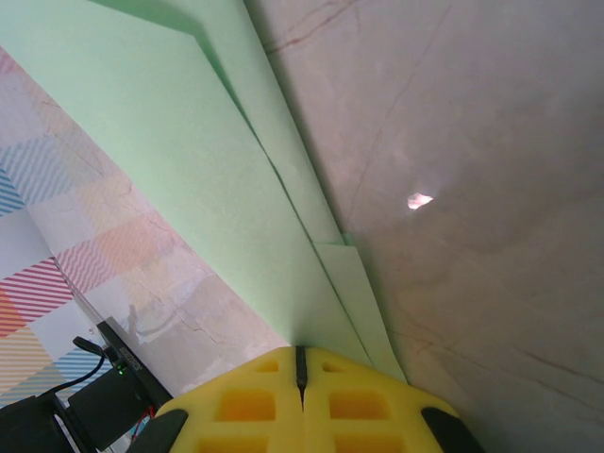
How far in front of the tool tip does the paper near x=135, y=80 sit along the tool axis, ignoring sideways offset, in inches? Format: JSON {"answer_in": 0.6}
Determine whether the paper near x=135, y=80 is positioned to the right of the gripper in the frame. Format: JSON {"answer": false}
